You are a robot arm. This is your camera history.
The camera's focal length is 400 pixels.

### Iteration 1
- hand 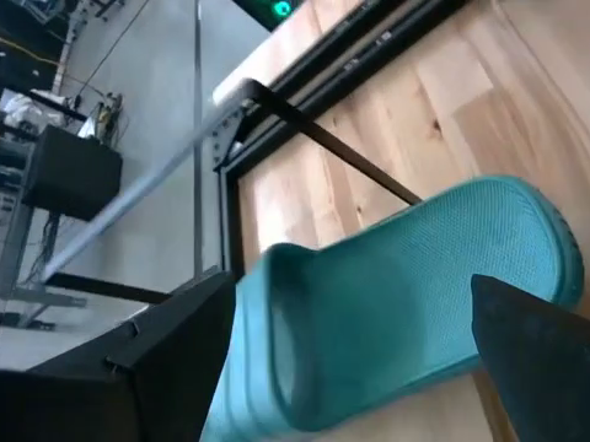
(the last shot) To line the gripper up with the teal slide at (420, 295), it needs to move 1.4 inches right.

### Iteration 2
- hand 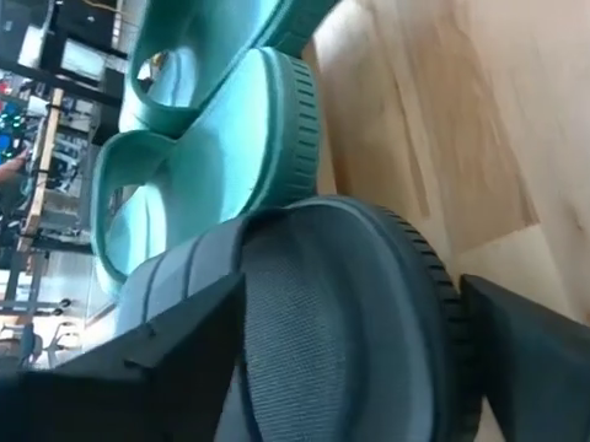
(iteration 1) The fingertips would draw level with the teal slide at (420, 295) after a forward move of 2.6 inches.
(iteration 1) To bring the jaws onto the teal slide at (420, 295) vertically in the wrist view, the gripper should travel 1.5 inches down.
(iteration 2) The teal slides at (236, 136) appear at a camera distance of 7.0 inches.
